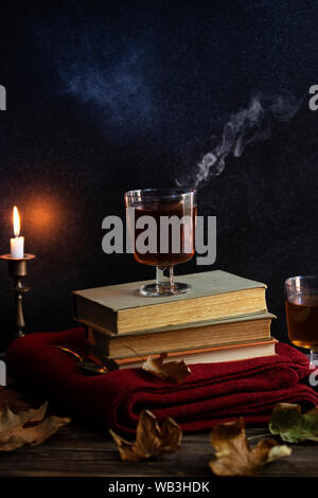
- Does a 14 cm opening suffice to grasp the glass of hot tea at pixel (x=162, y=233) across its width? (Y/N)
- Y.
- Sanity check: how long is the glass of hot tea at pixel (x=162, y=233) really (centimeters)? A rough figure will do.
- 11 cm.
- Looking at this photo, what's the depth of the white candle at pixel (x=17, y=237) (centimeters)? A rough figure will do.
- 121 cm.
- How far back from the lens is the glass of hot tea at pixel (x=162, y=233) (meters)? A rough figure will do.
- 1.11 m.
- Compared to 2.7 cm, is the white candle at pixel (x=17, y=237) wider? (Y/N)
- N.
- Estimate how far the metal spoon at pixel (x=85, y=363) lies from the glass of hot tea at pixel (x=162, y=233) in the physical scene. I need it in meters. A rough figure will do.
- 0.16 m.
